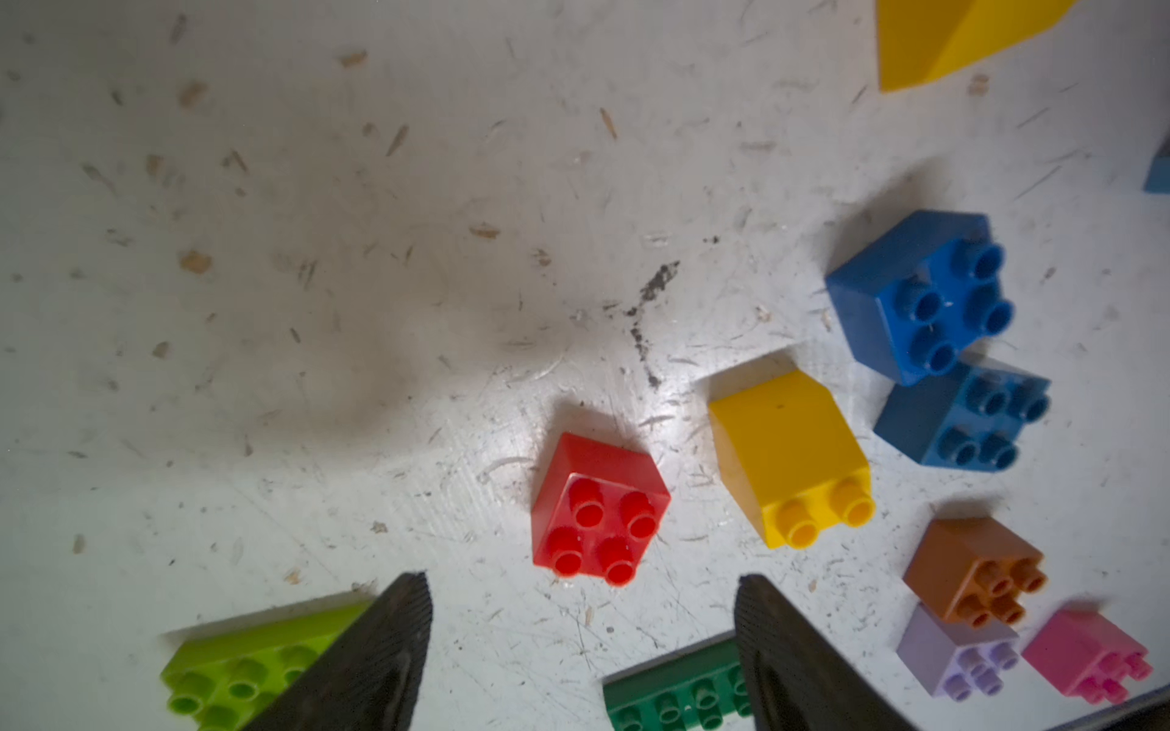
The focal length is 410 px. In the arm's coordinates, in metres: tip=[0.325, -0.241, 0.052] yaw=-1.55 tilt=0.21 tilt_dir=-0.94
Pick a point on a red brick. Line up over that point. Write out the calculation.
Red brick: pixel (598, 505)
Where the gripper would land: (571, 537)
Error right in the picture: about 0.006 m
Error up in the picture: about 0.011 m
Picture right, in the arm's axes = (cos(yaw), sin(yaw)) = (cos(-1.55), sin(-1.55)) = (0.021, -1.000)
Picture up, in the arm's axes = (-sin(yaw), cos(yaw)) = (1.000, 0.021)
Move = error right * picture right + error up * picture up = 0.006 * (0.021, -1.000) + 0.011 * (1.000, 0.021) = (0.011, -0.006) m
Goal = tip + move = (0.325, -0.241) + (0.011, -0.006) = (0.336, -0.247) m
Distance to move = sqrt(0.011^2 + (-0.006)^2) = 0.013 m
Lined up already (within 0.02 m)? 0.013 < 0.02, so yes
